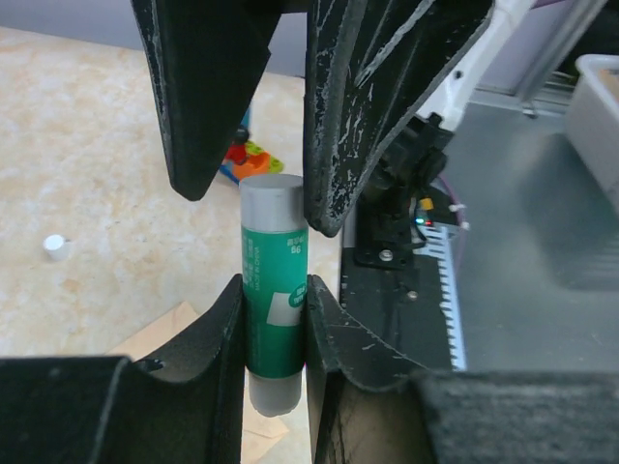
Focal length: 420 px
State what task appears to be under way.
A gripper seems to be picking up or holding a small green and white tube above a table.
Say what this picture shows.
It shows a close view of black gripper fingers around a green tube with white ends, with a light tabletop and some robot hardware behind it.
Depth check: which is nearer the camera, the surface at (522, 361) or the green glue stick at (275, 261)? Tell me briefly.
The green glue stick at (275, 261), I think.
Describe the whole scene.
Dark gripper fingers reach in from the top and bottom of the view around a green tube with pale ends. Behind it is a light, speckled tabletop with a small white object, a piece of tan paper or card and some brightly coloured items. To the right are black and white mechanical parts at the table's edge and a grey floor with a pale bin-like object.
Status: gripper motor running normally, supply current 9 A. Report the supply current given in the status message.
9 A
